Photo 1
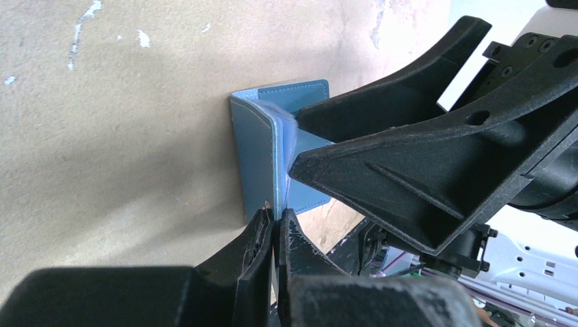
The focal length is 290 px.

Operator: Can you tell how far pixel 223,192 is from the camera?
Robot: 19.9 centimeters
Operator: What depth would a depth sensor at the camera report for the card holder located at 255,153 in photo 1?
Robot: 15.9 centimeters
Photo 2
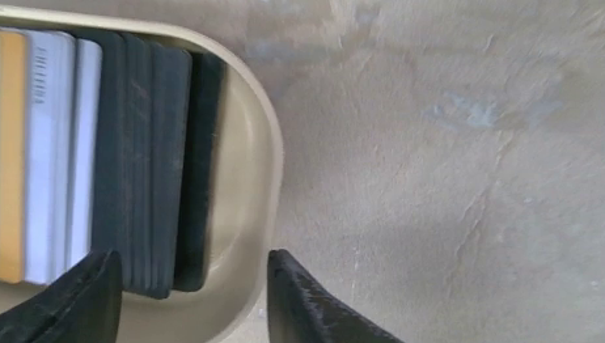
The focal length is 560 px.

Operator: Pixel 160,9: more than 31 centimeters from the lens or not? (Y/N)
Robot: N
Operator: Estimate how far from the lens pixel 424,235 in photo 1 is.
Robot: 14.4 centimeters
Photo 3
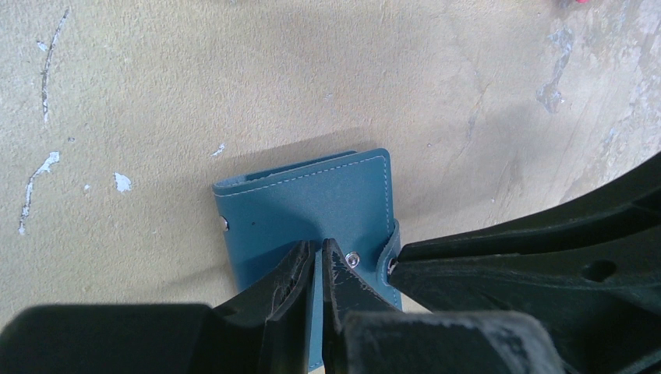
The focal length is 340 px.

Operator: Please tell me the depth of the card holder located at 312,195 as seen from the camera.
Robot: 14.6 centimeters
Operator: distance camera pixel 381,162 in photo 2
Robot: 20.4 centimeters
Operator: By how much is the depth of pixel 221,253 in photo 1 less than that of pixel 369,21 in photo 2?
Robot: 10.6 centimeters
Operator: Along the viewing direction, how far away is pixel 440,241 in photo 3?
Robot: 15.6 centimeters
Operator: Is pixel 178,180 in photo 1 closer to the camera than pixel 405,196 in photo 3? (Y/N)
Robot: Y
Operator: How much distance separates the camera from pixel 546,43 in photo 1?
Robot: 13.0 centimeters
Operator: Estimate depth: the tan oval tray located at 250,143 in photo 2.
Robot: 19.7 centimeters
